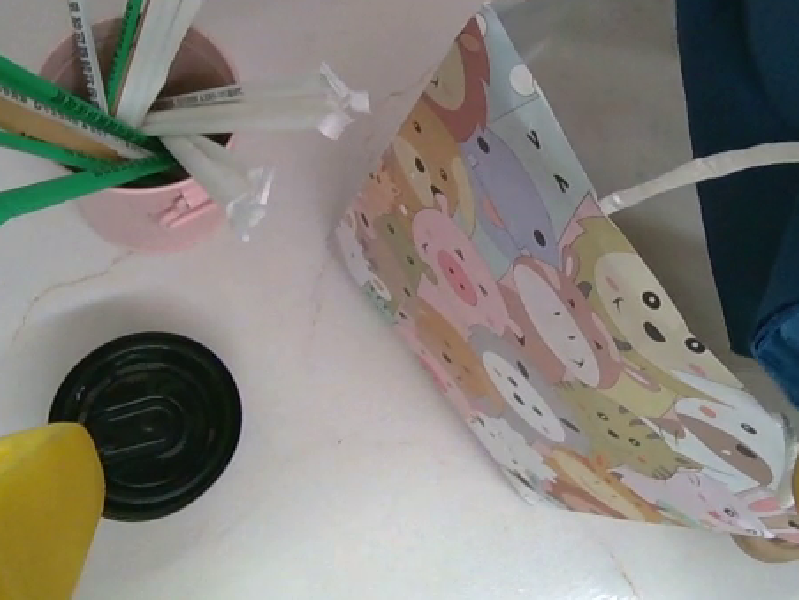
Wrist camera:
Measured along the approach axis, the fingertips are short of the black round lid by twenty-one centimetres.
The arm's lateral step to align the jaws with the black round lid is fifteen centimetres left.
